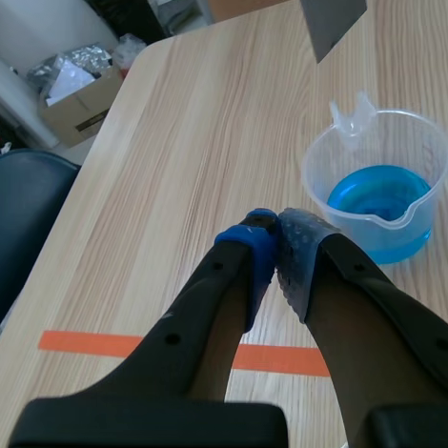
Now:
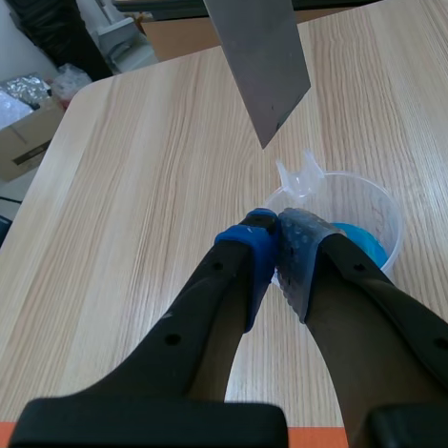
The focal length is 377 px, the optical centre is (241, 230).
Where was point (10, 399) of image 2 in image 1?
[78, 314]
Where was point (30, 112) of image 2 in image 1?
[92, 80]
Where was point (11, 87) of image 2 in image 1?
[76, 56]
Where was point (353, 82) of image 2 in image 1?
[414, 35]
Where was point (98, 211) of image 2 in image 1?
[157, 158]
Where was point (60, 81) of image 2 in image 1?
[120, 51]
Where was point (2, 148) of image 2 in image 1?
[66, 115]
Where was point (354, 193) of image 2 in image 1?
[405, 132]
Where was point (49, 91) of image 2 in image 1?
[109, 61]
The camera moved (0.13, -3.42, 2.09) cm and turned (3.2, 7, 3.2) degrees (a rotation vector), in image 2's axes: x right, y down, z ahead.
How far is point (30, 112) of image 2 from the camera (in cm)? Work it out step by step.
Same point in image 1: (92, 80)
Lens distortion: small
With the camera's turn undone = (92, 80) rotated by (-3.2, -7, -3.2) degrees = (31, 106)
Shift in y = 106 − 112 = -6 px, too small to triangulate
Depth by eye ≈ 191.6 cm
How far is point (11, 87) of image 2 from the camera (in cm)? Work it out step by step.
Same point in image 1: (76, 56)
Lens distortion: small
With the camera's turn undone = (76, 56) rotated by (-3.2, -7, -3.2) degrees = (13, 82)
Shift in y = 82 − 87 = -5 px, too small to triangulate
Depth by eye ≈ 196.8 cm
